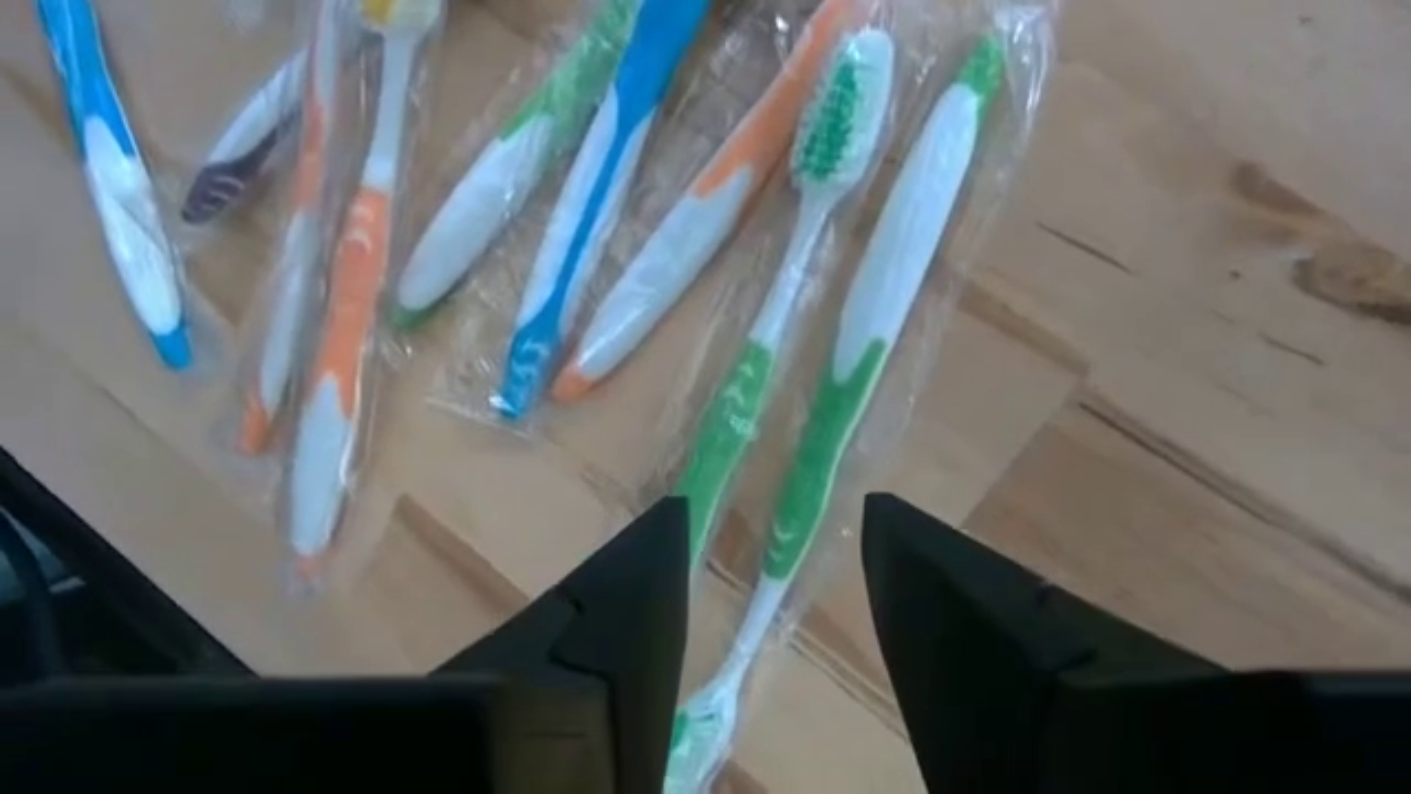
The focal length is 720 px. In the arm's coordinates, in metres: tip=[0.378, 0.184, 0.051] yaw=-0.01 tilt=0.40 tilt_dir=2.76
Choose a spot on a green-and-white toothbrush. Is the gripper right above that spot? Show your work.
Green-and-white toothbrush: at (849, 378)
Going straight down, the gripper lands at: (852, 438)
Offset right in the picture ≈ 0.000 m
Offset up in the picture ≈ 0.013 m
Picture right, in the arm's axes = (cos(yaw), sin(yaw)) = (cos(-0.01), sin(-0.01)) = (1.000, -0.010)
Picture up, in the arm's axes = (-sin(yaw), cos(yaw)) = (0.010, 1.000)
Move = offset right × picture right + offset up × picture up = 0.000 × (1.000, -0.010) + 0.013 × (0.010, 1.000) = (0.000, 0.013) m
Target = tip + move = (0.378, 0.184) + (0.000, 0.013) = (0.378, 0.197) m
Length of the move = √(0.000² + 0.013²) = 0.013 m
Lined up (within 0.02 m)? 0.013 < 0.02, so yes
